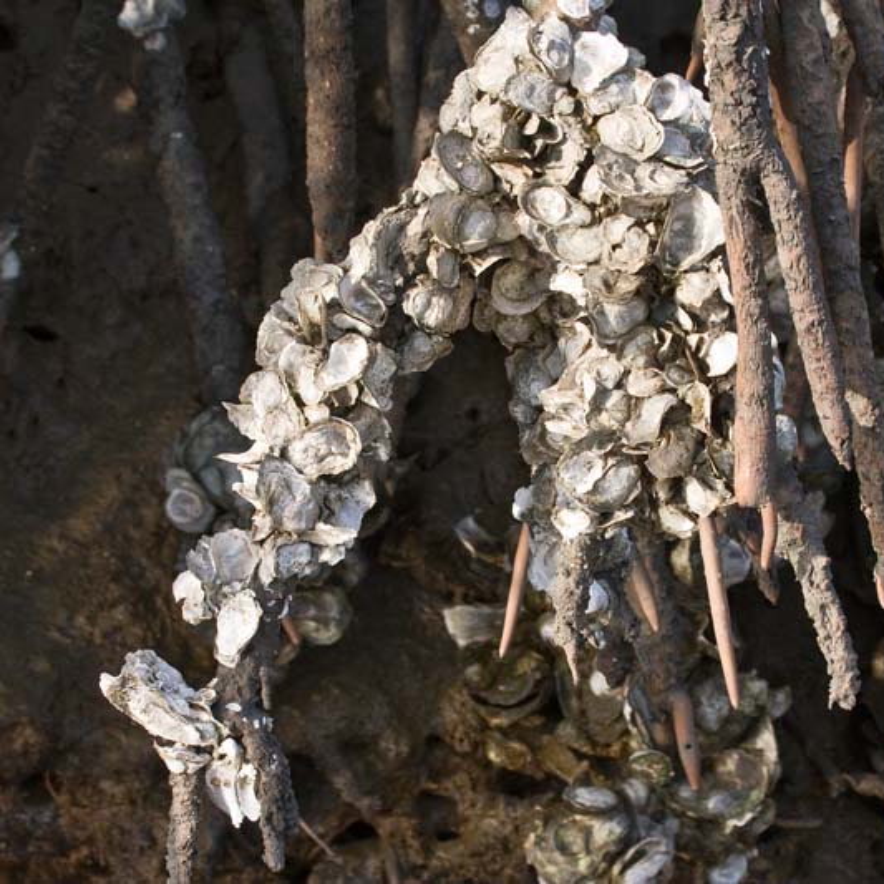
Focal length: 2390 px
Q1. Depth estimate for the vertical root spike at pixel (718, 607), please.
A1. Its depth is about 128.3 cm.

